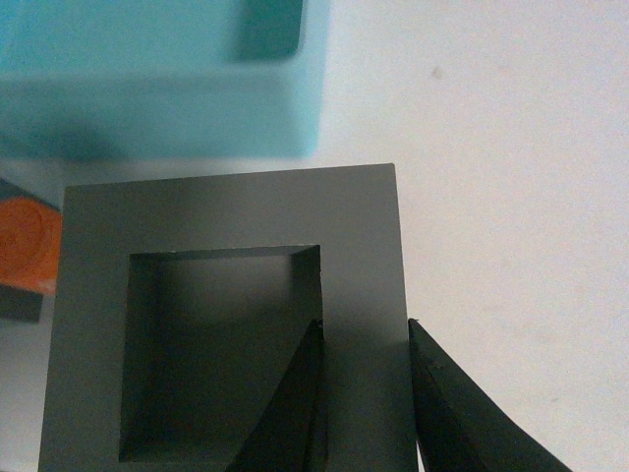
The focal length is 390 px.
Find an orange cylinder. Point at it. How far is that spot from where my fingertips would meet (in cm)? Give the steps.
Where the fingertips would meet: pixel (345, 328), depth ≈ 10.0 cm
Orange cylinder: pixel (29, 225), depth ≈ 22.9 cm
Ahead = object depth − fingertip depth = 22.9 − 10.0 = 12.9 cm
Right of the fingertips ≈ -17.6 cm
Down from the fingertips ≈ -3.1 cm
Straight-line distance = √(ahead² + right² + down²) = √(12.9² + (-17.6)² + (-3.1)²) = 22.0 cm
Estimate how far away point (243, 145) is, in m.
0.27
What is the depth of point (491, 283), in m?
0.26
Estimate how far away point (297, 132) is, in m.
0.25
